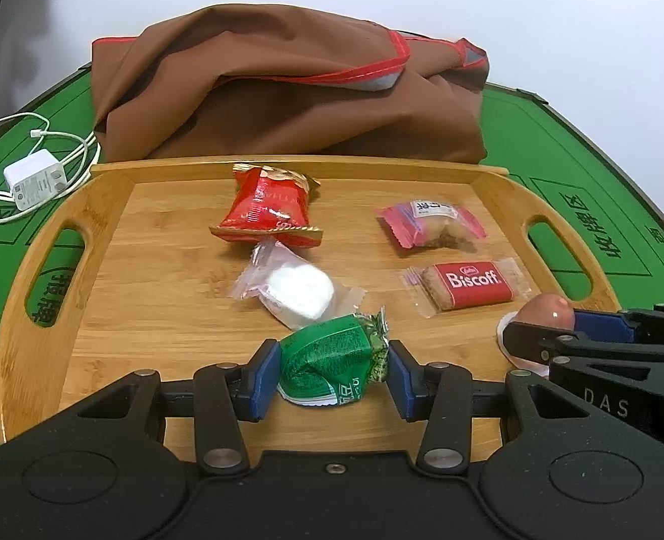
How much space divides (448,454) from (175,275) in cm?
18.9

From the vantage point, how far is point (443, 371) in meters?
0.10

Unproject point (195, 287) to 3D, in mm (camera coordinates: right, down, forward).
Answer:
(-78, 10, 206)

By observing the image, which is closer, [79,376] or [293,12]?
[79,376]

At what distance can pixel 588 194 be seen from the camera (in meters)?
0.38

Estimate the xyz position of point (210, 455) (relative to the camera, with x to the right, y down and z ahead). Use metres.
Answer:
(-0.023, 0.035, 0.061)

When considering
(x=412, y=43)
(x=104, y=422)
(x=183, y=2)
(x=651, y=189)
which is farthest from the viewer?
(x=651, y=189)

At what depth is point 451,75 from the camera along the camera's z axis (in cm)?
52.5

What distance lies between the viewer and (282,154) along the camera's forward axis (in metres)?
0.29

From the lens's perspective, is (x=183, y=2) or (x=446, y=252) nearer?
(x=446, y=252)

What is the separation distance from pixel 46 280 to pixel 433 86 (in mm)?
344

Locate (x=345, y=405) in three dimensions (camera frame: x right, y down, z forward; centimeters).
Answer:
(0.6, 6.3, 16.7)

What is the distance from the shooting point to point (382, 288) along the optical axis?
22.1 centimetres

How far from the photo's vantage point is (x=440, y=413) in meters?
0.08

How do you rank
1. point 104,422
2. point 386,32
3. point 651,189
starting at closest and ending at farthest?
1. point 104,422
2. point 386,32
3. point 651,189

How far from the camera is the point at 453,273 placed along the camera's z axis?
223 mm

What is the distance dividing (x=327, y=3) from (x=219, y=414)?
732mm

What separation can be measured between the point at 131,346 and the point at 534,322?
0.21m

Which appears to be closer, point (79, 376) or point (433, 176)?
point (79, 376)

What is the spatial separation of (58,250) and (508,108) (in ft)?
2.26

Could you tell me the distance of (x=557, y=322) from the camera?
0.560 feet

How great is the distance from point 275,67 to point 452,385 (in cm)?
24.1

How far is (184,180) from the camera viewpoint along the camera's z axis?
278mm
